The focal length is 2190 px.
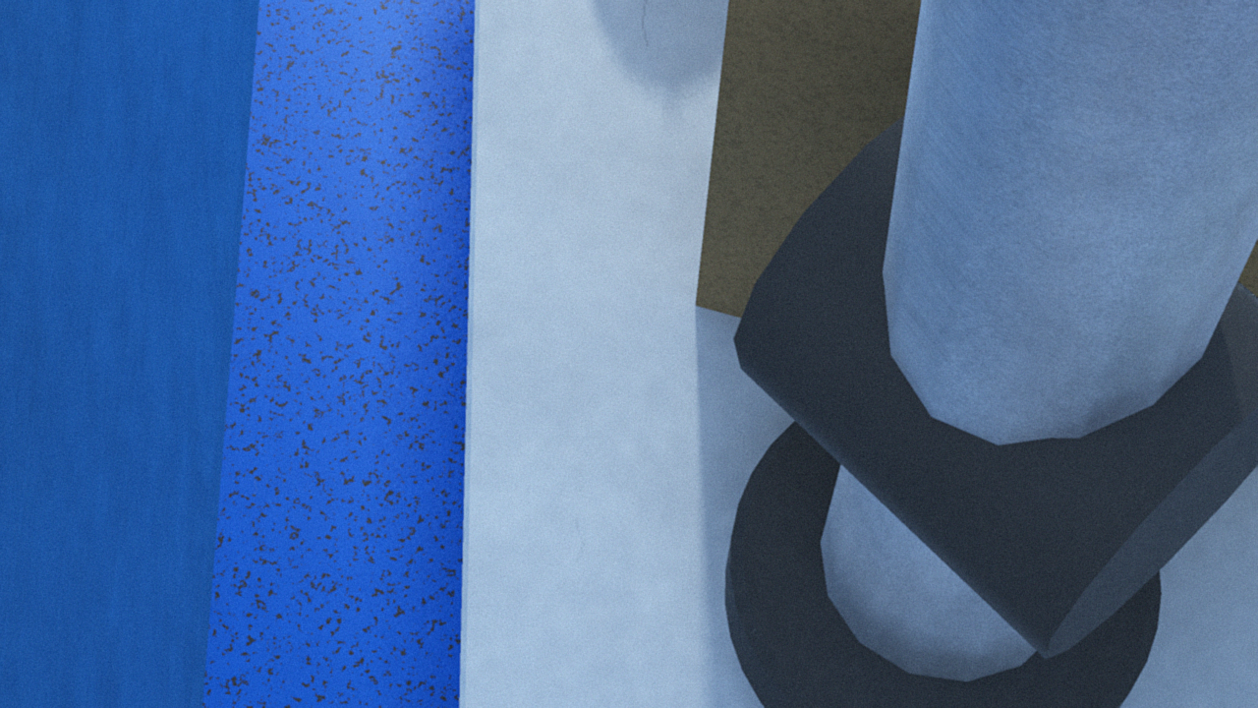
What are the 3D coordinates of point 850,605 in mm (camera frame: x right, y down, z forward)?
(70, 79, 688)

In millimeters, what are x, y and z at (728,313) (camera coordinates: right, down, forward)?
(36, -15, 793)

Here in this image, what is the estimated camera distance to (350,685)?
145.6cm

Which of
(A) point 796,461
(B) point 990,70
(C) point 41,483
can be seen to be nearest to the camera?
(B) point 990,70

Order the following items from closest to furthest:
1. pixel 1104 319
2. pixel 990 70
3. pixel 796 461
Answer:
pixel 990 70 → pixel 1104 319 → pixel 796 461

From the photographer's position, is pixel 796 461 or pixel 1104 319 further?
pixel 796 461

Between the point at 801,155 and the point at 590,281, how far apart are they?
130 mm

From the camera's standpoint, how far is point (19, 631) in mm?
955

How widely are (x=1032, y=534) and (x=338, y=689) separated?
974mm

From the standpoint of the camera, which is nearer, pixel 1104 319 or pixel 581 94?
pixel 1104 319

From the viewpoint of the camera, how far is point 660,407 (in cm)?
77.5

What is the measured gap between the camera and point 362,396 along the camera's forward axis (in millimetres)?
1559

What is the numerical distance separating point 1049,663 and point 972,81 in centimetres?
32.0

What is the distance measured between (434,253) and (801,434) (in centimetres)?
91.3

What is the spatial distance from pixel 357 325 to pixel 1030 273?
3.799 feet

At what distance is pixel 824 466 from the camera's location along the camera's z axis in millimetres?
727

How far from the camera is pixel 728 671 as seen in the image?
2.390 feet

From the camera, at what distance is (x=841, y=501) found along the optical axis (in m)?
0.665

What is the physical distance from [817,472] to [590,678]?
0.334 feet

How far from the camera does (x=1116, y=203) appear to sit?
16.87 inches

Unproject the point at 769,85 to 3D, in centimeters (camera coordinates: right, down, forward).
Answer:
(4.3, -8.2, 66.7)

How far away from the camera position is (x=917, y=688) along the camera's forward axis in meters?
0.691
